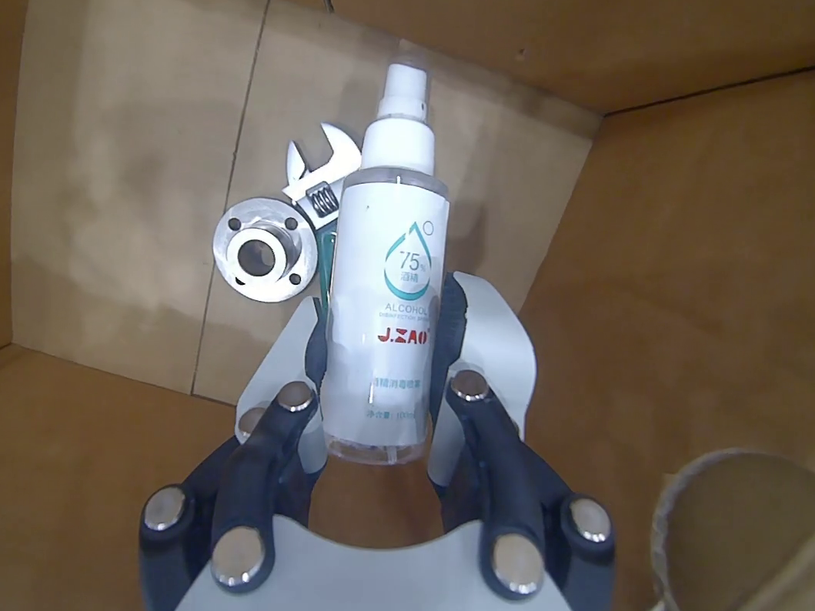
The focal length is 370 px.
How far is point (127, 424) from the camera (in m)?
0.196
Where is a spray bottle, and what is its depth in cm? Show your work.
Location: (385, 302)
Edges: (370, 463), (406, 64)
Size in the image = √((406 − 370)² + (463 − 64)²) = 401 px
Real size ≈ 12.9 cm
Depth = focal length × real size / size in the image = 370 × 12.9 / 401 = 11.9 cm
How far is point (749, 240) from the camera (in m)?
0.107
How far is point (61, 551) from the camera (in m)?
0.133
